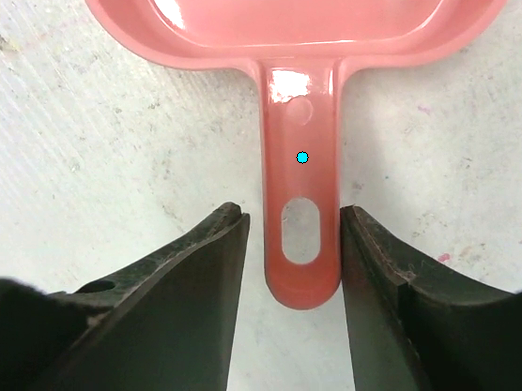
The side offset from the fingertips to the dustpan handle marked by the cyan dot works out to 4 mm right.
